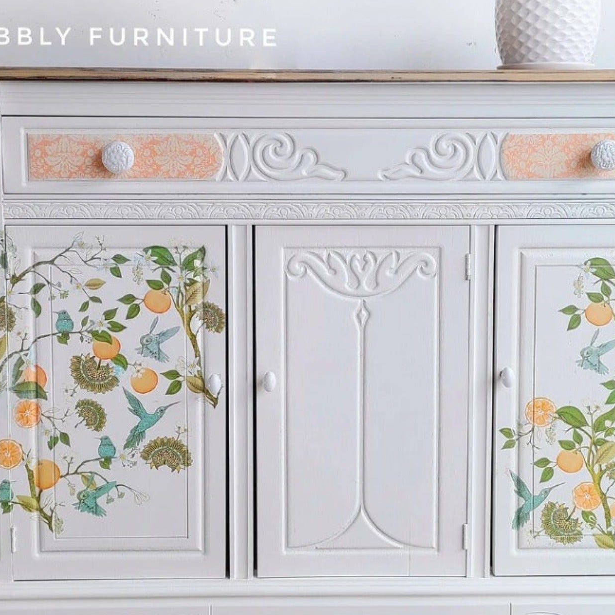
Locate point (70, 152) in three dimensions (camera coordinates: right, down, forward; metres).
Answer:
(-0.41, -0.26, 1.64)

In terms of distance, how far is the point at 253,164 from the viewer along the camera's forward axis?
1655mm

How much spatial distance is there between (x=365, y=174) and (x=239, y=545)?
694 millimetres

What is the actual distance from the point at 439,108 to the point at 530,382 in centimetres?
51

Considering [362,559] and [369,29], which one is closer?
[362,559]

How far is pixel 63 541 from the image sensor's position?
170 cm

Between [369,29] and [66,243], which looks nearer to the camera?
[66,243]

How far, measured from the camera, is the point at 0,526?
1696mm

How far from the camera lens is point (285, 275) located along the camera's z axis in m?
1.68

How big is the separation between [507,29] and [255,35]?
60 cm

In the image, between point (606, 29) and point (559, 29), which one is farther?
point (606, 29)

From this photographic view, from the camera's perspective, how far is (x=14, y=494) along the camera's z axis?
5.54ft

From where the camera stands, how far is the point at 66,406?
1686 mm

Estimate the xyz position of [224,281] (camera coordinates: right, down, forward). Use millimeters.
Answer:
(-145, -46, 1678)

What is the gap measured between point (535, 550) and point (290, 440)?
1.60ft

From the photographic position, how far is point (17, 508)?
1.69 m

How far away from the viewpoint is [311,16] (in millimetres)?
2142

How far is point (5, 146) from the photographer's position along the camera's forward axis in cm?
164

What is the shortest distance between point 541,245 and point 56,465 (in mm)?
938

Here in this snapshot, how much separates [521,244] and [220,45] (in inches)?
34.2

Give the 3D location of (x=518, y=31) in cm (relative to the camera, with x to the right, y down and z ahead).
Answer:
(40, -52, 180)
